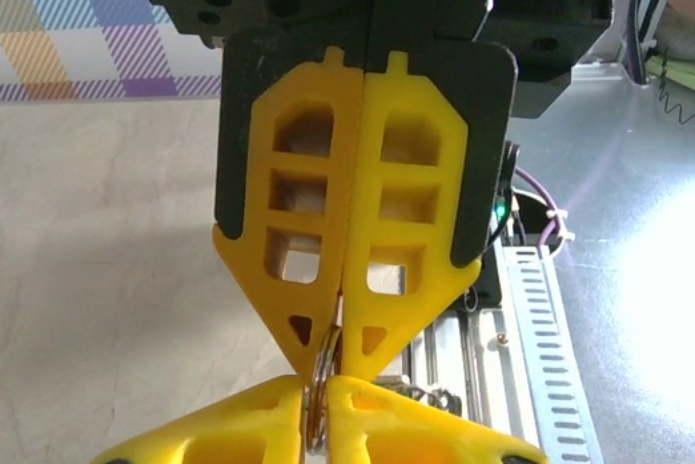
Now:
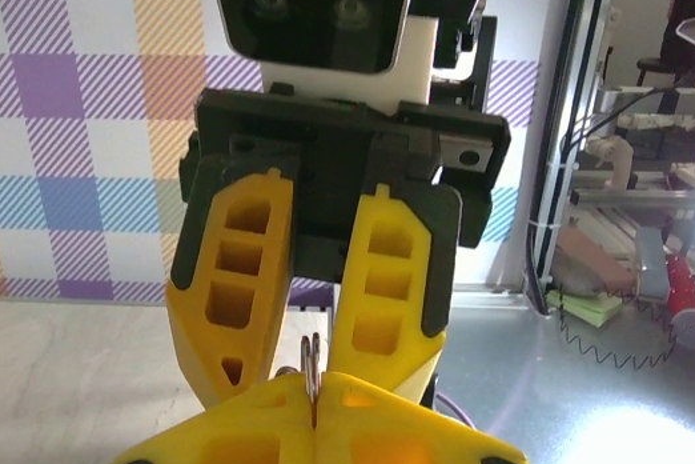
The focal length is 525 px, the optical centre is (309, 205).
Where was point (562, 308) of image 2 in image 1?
[664, 76]
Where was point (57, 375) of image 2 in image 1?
[136, 168]
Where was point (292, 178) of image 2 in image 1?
moved
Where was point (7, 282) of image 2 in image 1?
[74, 85]
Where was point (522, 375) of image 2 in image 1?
[609, 148]
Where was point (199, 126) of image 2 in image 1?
moved
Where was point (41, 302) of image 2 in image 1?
[109, 101]
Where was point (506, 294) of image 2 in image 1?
[597, 63]
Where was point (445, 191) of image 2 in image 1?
moved
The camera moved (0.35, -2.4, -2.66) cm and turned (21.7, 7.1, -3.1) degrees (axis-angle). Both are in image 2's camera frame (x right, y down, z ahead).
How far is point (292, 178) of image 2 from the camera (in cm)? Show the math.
Same point in image 1: it moved, so can't triangulate
Estimated depth ≈ 14.1 cm
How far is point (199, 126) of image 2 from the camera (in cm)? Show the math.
Same point in image 1: it moved, so can't triangulate
Estimated depth ≈ 15.5 cm
